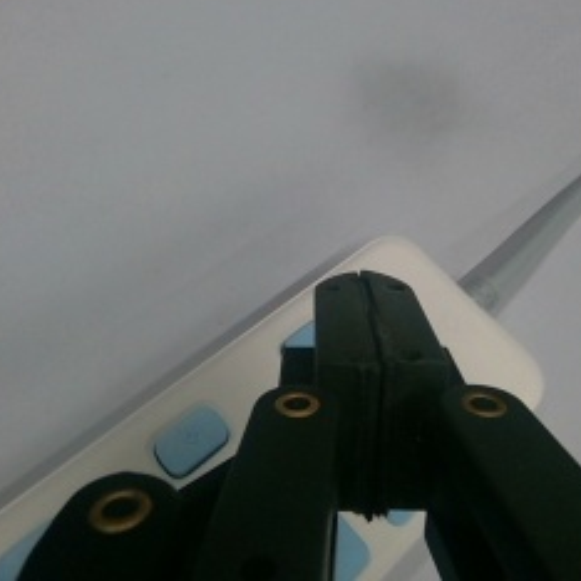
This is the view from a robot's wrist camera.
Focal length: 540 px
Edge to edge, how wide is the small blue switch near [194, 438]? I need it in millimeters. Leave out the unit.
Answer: 11
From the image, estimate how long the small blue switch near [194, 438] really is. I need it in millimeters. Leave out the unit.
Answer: 17
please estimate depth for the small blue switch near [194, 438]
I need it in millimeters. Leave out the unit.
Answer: 138
